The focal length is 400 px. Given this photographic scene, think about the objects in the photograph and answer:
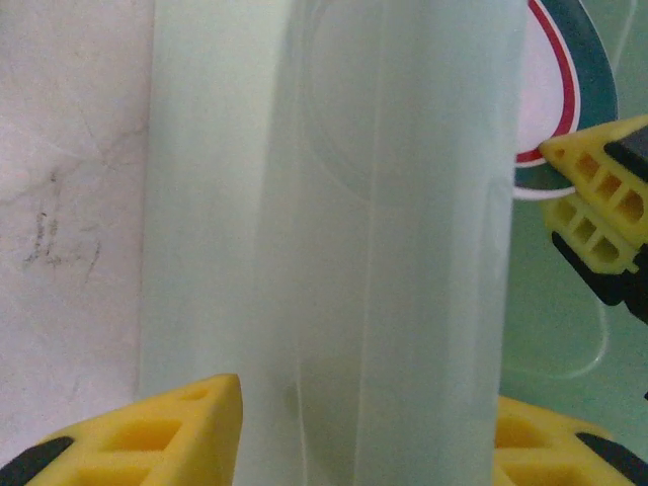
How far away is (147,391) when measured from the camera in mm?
195

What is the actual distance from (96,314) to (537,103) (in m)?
0.231

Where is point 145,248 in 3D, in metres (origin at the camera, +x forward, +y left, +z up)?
(0.197, 0.086, -0.002)

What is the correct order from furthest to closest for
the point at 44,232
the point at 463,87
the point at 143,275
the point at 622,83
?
the point at 622,83
the point at 143,275
the point at 44,232
the point at 463,87

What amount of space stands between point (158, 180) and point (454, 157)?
0.174 meters

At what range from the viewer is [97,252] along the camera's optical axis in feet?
0.619

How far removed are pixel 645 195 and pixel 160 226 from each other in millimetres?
190

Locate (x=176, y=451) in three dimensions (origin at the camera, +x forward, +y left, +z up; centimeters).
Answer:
(5.9, 2.1, -3.1)

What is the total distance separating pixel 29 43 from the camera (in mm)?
166

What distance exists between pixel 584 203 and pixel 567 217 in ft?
0.038

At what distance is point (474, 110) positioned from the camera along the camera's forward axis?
0.129 ft

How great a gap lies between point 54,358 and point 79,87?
0.124 m

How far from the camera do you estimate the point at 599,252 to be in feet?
0.491

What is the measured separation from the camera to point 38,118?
170mm

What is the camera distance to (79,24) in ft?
0.581

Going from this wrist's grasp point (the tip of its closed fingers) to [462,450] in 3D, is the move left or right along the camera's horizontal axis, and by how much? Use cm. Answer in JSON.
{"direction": "right", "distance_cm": 2.0}

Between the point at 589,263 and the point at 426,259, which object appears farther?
the point at 589,263

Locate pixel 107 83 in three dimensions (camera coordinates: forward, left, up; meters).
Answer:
(0.186, 0.100, 0.076)

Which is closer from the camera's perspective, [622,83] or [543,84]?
[543,84]

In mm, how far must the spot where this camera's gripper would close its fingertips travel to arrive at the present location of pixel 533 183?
120

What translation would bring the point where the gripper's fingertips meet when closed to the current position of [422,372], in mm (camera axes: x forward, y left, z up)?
(-52, -10, 22)

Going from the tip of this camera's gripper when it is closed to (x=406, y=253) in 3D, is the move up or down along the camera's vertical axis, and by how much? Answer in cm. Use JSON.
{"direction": "up", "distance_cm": 3.4}

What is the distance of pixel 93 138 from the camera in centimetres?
18.4

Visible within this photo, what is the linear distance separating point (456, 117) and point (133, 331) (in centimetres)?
20.3

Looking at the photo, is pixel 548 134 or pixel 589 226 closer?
pixel 589 226

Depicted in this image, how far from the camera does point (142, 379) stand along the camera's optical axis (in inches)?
7.88

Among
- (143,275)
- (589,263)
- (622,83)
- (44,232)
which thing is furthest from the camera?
(622,83)
